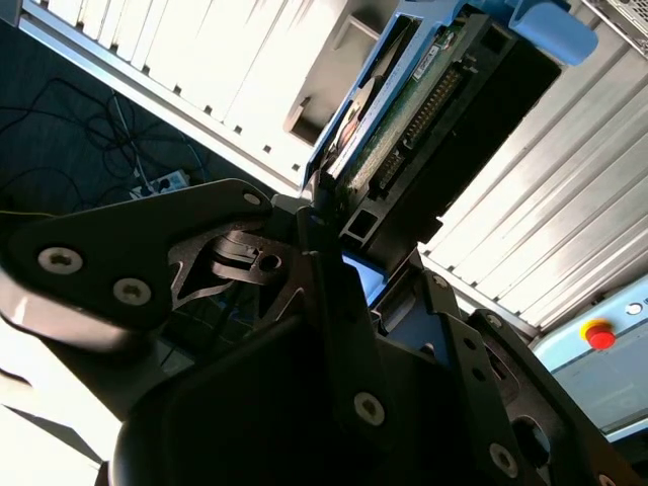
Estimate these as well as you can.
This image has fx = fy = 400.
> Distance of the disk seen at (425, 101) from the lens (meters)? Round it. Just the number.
0.11
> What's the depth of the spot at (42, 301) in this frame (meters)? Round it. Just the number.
0.06
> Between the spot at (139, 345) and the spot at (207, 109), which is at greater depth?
spot at (207, 109)
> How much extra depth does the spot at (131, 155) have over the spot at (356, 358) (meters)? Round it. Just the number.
1.33
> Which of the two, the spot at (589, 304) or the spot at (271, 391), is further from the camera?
spot at (589, 304)
